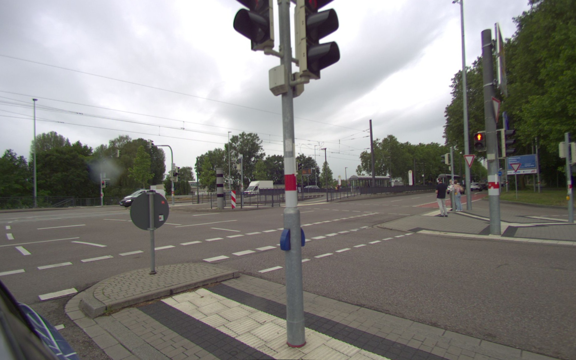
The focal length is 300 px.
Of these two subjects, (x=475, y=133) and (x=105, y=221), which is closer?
(x=475, y=133)

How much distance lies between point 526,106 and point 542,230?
2801cm

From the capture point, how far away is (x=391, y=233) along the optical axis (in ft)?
31.3

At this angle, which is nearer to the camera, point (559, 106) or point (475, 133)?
point (475, 133)

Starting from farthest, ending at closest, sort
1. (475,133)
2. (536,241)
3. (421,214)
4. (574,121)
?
(574,121)
(421,214)
(475,133)
(536,241)

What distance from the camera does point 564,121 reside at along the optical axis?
19.9 m

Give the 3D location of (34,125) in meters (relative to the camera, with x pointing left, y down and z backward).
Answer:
(28.68, -5.97, -34.40)

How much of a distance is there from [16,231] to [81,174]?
57.4 meters

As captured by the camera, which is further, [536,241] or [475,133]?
[475,133]

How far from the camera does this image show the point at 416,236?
906 centimetres

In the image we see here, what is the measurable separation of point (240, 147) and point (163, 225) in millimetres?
64433

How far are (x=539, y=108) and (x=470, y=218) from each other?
12607 mm

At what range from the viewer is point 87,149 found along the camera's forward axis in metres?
78.2

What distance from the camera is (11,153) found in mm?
55131

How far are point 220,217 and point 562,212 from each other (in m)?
18.6

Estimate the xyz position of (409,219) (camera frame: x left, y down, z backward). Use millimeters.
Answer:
(-5421, 1685, -12870)

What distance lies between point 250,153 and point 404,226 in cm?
6926

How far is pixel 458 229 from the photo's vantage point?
1063 centimetres

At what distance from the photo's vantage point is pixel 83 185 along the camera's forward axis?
216 ft

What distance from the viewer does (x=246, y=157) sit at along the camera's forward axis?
3002 inches

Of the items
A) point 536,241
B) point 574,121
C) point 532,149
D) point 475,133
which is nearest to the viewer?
point 536,241

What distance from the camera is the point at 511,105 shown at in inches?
1196

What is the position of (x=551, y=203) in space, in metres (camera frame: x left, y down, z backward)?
(-18.32, 1.65, -20.48)
